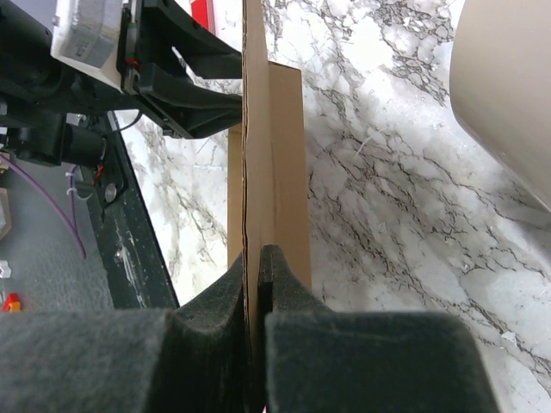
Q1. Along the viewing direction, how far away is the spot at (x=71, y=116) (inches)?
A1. 24.3 inches.

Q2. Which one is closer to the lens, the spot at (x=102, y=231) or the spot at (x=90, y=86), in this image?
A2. The spot at (x=90, y=86).

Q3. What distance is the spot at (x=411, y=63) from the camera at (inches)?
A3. 12.0 inches.

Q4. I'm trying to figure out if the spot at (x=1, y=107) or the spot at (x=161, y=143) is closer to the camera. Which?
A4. The spot at (x=1, y=107).

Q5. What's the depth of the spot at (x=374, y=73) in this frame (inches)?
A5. 12.7 inches.

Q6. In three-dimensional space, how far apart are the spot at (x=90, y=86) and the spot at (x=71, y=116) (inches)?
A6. 16.5 inches.

